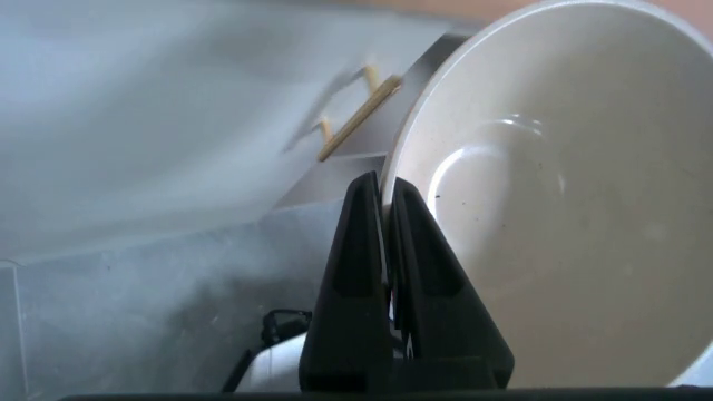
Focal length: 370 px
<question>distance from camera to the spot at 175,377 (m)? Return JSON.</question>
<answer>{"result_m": 0.715}</answer>
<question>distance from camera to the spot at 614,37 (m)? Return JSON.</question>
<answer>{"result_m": 0.123}</answer>
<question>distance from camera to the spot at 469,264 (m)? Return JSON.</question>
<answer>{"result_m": 0.165}</answer>
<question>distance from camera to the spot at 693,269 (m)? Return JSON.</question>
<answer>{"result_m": 0.135}</answer>
